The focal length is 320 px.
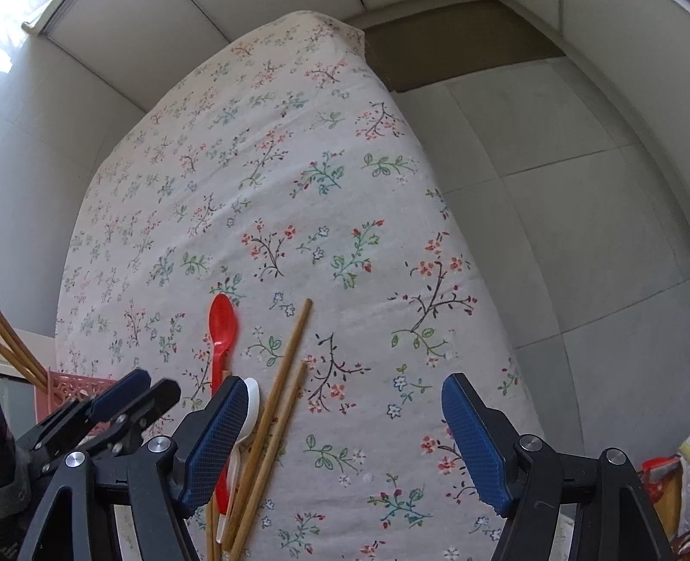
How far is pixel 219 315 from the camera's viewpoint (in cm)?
25.3

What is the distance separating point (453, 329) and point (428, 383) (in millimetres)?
36

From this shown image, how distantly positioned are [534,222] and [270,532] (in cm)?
55.6

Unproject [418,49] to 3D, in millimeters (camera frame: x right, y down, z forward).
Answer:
(190, -639, 660)

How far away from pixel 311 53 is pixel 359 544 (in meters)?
0.492

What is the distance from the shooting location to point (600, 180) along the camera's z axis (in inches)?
16.92

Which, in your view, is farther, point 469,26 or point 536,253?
point 469,26

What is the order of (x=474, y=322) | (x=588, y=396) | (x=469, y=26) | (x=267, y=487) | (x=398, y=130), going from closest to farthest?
1. (x=474, y=322)
2. (x=267, y=487)
3. (x=398, y=130)
4. (x=588, y=396)
5. (x=469, y=26)

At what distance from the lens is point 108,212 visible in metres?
0.420

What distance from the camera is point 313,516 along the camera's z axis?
186 mm

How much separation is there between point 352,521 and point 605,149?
0.715m

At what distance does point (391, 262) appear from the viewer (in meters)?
0.210

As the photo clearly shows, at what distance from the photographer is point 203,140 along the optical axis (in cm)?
34.7

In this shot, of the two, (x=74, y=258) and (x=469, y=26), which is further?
(x=469, y=26)

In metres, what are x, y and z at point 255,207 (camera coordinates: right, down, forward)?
(-0.080, -0.074, 0.269)

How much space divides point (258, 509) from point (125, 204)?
0.449m

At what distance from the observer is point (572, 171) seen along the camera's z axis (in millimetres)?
456

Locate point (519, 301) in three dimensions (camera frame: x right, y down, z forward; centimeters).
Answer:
(27.1, 1.7, 45.4)

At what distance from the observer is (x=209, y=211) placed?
0.992 feet

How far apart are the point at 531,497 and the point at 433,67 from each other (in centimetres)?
84.3

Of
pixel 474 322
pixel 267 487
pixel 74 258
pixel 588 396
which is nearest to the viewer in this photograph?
pixel 474 322

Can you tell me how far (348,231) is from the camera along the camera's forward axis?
0.229m

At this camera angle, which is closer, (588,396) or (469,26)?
(588,396)
